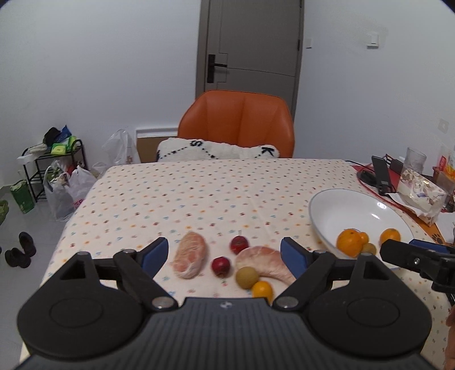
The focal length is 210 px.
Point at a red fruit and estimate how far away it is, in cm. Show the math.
Position in the image: (239, 243)
Edges: (230, 249), (246, 239)
Span in the image = sqrt((246 - 230)^2 + (249 - 239)^2) = 19 px
Actual span: about 2.5 cm
Depth = focal length * actual span / span in the image = 210 * 2.5 / 19 = 27.6 cm
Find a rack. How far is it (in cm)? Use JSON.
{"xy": [78, 145], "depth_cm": 144.1}
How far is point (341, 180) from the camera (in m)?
0.498
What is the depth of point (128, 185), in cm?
41.3
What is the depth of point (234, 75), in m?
1.517
